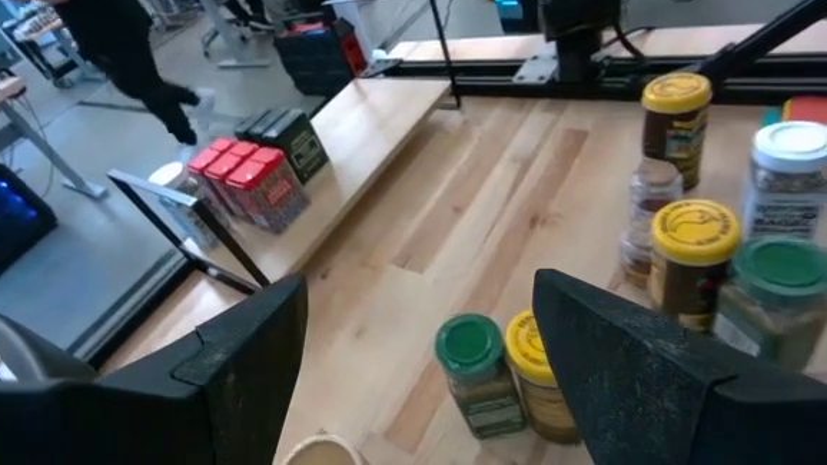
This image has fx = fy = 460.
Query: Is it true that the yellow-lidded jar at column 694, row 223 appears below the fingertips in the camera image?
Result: no
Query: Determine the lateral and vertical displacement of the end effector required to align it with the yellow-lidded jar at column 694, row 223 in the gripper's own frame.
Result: right 0.199 m, down 0.054 m
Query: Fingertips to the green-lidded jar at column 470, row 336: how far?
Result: around 0.208 m
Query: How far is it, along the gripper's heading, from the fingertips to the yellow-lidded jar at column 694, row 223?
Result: around 0.182 m
